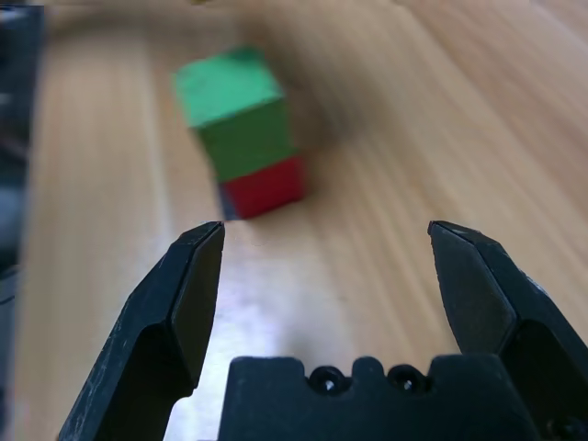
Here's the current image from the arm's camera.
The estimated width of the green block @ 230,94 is 3.9 centimeters.
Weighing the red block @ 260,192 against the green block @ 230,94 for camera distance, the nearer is the green block.
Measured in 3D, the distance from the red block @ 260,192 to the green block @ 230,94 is 5.8 centimeters.
